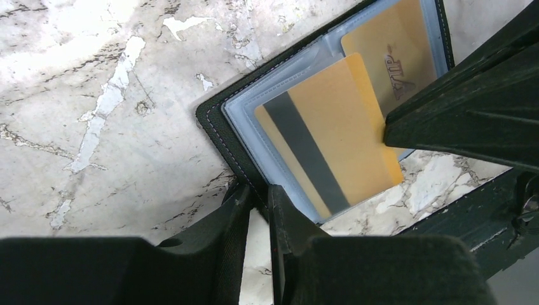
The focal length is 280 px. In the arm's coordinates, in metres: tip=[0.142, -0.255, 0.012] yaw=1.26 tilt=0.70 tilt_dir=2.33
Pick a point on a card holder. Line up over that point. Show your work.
Card holder: pixel (317, 52)
Spot straight below the gripper: (258, 189)
Error right in the image ~ 0.032 m
Error up in the image ~ 0.071 m
Image right, in the arm's axes = (cos(yaw), sin(yaw)) = (cos(1.26), sin(1.26)) = (0.306, 0.952)
Image up, in the arm's axes = (-sin(yaw), cos(yaw)) = (-0.952, 0.306)
Move = error right * image right + error up * image up = 0.032 * (0.306, 0.952) + 0.071 * (-0.952, 0.306) = (-0.058, 0.052) m
Goal = tip + move = (0.142, -0.255) + (-0.058, 0.052) = (0.084, -0.203) m
Length of the move = sqrt((-0.058)**2 + 0.052**2) = 0.078 m
Lined up before moving (within 0.02 m)? 0.078 >= 0.02, so no
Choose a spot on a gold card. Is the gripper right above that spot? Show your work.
Gold card: pixel (322, 123)
Spot straight below the gripper: (258, 189)
Error right in the image ~ 0.027 m
Error up in the image ~ 0.037 m
Image right, in the arm's axes = (cos(yaw), sin(yaw)) = (cos(1.26), sin(1.26)) = (0.306, 0.952)
Image up, in the arm's axes = (-sin(yaw), cos(yaw)) = (-0.952, 0.306)
Move = error right * image right + error up * image up = 0.027 * (0.306, 0.952) + 0.037 * (-0.952, 0.306) = (-0.027, 0.037) m
Goal = tip + move = (0.142, -0.255) + (-0.027, 0.037) = (0.115, -0.218) m
Length of the move = sqrt((-0.027)**2 + 0.037**2) = 0.046 m
Lined up (within 0.02 m)? 0.046 >= 0.02, so no
